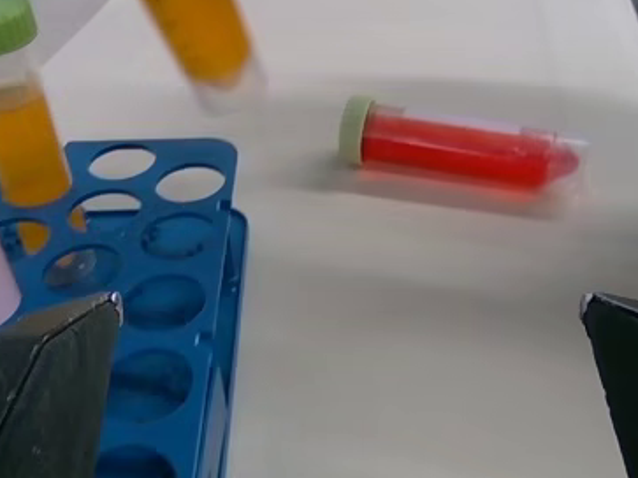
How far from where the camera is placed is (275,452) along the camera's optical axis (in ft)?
0.75

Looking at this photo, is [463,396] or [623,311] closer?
[623,311]

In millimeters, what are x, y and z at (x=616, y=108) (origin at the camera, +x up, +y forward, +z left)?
(75, 408, -171)

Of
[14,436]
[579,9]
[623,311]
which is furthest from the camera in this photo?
[579,9]

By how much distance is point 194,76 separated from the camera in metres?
0.24

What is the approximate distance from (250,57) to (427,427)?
0.470 ft

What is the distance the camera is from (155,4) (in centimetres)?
21.4

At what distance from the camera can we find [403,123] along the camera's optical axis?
34.7 cm

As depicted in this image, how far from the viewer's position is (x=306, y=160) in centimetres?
36.7

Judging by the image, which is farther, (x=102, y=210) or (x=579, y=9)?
(x=579, y=9)

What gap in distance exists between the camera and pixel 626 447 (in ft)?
0.29

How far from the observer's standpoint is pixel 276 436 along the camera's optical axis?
23.4 centimetres

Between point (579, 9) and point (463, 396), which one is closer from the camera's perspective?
point (463, 396)

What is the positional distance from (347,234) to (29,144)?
0.14 metres

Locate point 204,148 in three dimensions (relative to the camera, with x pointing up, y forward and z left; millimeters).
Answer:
(39, 300, 49)

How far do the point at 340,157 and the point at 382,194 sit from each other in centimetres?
3.8

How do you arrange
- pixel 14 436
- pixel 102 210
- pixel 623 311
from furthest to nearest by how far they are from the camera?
pixel 102 210 → pixel 623 311 → pixel 14 436

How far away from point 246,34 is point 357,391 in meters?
0.13

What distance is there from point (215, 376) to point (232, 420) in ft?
0.11

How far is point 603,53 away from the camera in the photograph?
46.7cm

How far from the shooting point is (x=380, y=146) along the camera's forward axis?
13.72 inches

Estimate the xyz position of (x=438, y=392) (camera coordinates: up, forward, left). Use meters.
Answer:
(-0.055, 0.247, -0.043)
